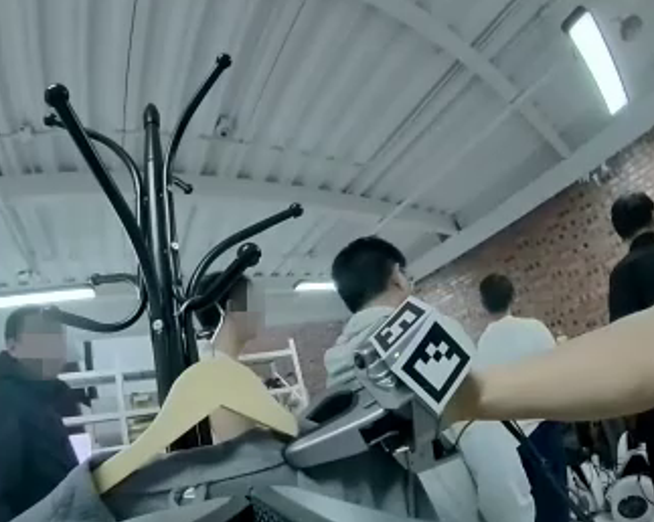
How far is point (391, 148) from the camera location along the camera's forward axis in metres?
2.38

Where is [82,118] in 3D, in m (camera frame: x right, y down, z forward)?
(-1.228, -0.860, 1.295)

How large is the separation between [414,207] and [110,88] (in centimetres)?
267.2

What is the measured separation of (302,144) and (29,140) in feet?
5.53

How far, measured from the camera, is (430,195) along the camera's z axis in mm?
3023

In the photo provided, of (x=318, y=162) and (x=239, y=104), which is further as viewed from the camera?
(x=318, y=162)

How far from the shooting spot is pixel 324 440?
0.786 feet

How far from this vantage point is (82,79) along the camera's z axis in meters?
1.14

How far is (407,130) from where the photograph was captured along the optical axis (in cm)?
225.3

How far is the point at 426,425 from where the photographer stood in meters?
0.25

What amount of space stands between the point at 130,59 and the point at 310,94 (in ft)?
3.23

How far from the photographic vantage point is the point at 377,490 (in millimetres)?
251

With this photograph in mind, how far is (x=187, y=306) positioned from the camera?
0.922ft

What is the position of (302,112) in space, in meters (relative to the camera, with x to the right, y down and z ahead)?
(-0.113, -0.916, 1.886)

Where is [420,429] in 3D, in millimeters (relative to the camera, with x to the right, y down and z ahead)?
(88, 140, 246)

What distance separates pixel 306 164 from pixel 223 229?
0.90 m

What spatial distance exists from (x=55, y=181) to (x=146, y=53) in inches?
37.78

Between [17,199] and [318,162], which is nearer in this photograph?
[17,199]

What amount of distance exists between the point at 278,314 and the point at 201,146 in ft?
7.05

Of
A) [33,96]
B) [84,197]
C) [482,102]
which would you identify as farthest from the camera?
[482,102]

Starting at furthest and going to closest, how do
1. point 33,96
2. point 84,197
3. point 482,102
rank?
point 482,102, point 84,197, point 33,96

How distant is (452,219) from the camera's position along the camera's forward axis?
3484 millimetres

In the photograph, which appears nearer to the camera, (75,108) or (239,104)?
(75,108)
